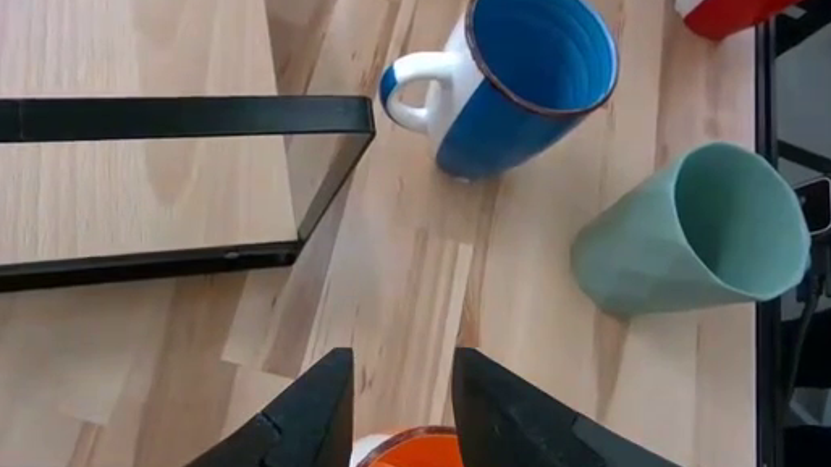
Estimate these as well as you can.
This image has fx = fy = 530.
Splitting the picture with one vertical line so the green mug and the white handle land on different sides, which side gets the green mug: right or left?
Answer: right
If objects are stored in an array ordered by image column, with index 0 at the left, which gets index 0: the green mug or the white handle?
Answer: the white handle
